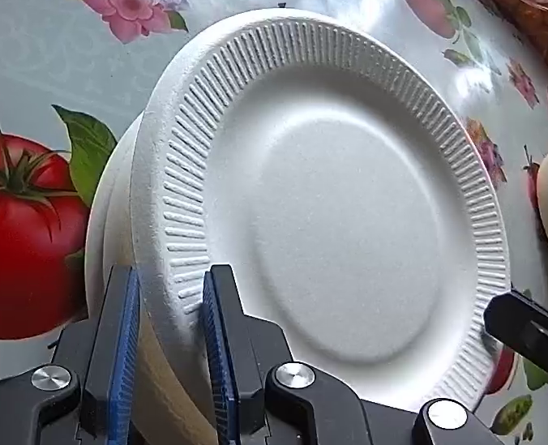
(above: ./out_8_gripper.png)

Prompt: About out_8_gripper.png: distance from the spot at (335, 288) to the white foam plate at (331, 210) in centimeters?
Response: 2.8 cm

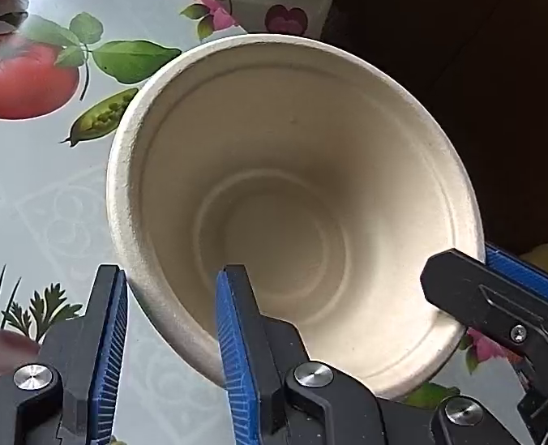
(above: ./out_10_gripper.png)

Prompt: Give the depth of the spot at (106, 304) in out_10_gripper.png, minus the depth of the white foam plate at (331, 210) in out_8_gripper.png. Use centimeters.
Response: -7.5 cm

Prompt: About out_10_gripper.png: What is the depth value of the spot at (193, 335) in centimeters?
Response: 12.5 cm

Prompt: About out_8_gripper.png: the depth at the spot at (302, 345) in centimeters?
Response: 15.4 cm

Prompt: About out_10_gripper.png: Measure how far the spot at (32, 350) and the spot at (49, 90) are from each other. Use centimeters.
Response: 13.7 cm

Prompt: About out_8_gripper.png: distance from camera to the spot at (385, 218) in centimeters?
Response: 19.2 cm

